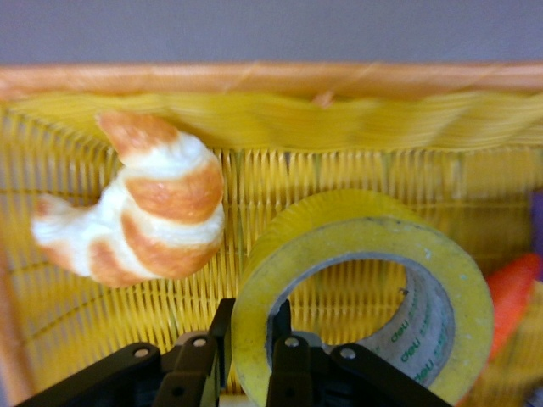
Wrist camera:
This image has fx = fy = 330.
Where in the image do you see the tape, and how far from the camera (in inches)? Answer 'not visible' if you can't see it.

(366, 223), 4.9 inches

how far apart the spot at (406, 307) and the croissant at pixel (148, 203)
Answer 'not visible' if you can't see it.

6.0 inches

